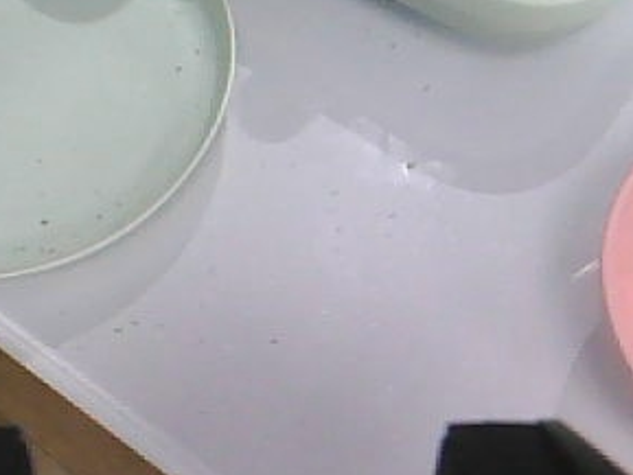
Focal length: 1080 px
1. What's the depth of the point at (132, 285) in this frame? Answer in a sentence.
Relative to the camera, the point at (132, 285) sits at a depth of 15.4 inches.
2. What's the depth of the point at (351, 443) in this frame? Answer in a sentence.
Relative to the camera, the point at (351, 443) sits at a depth of 14.6 inches.
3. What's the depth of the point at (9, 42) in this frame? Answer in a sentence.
Relative to the camera, the point at (9, 42) sits at a depth of 16.9 inches.
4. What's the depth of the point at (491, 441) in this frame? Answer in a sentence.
Relative to the camera, the point at (491, 441) sits at a depth of 4.3 inches.
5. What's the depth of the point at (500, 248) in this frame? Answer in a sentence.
Relative to the camera, the point at (500, 248) sits at a depth of 15.8 inches.
